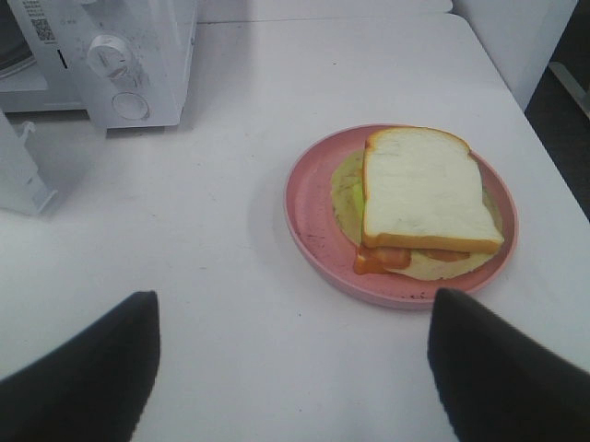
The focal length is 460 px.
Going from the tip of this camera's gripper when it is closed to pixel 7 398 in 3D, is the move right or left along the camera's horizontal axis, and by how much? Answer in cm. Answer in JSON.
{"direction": "left", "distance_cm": 4.4}

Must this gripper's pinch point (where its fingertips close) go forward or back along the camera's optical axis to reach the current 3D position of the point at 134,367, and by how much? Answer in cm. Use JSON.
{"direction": "back", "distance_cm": 1.9}

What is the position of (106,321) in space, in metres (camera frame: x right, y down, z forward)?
(-0.039, 0.025, 0.097)

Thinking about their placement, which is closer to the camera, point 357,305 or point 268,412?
point 268,412

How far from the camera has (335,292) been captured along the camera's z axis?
1.292 ft

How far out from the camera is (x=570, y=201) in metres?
0.462

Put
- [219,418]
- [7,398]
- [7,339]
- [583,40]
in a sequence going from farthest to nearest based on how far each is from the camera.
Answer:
1. [583,40]
2. [7,339]
3. [219,418]
4. [7,398]

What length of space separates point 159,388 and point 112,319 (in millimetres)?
278

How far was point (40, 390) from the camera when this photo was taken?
2.85 inches

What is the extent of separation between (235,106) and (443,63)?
0.942 ft

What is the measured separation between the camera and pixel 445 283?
38.7cm

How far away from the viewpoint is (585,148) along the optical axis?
5.353 ft

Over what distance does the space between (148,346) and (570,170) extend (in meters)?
1.745

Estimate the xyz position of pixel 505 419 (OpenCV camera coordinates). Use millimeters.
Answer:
(39, 40, 85)

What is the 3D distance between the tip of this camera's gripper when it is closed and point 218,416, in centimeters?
24.8

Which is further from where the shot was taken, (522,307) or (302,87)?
(302,87)

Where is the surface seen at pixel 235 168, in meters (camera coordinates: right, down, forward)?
(-0.063, -0.036, 0.493)

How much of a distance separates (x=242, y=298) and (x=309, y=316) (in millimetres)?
58

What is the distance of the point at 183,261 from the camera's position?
0.416 metres

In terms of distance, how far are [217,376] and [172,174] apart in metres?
0.224

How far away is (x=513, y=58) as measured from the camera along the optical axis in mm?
587

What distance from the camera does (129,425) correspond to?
10.0 cm

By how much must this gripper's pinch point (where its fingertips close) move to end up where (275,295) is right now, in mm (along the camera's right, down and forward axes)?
(-16, 48, 273)

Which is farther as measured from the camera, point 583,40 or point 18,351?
point 583,40

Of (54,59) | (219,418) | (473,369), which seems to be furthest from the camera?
(54,59)

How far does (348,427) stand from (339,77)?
425 millimetres

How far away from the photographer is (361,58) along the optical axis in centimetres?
63.0
